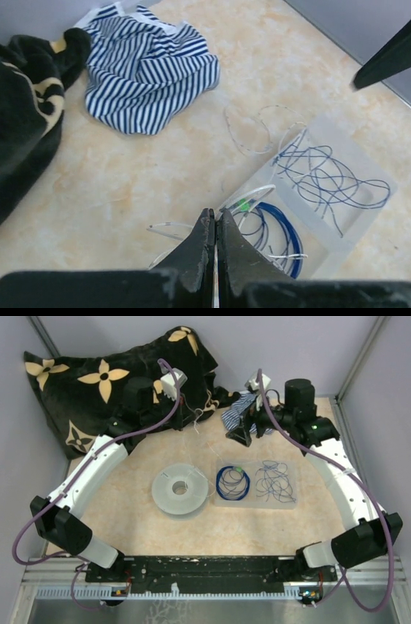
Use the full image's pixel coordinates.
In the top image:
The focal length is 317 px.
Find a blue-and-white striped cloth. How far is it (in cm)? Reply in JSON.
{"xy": [143, 66], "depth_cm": 48.8}
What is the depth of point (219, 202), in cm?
48.3
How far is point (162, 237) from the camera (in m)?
0.447
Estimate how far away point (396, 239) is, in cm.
52.6
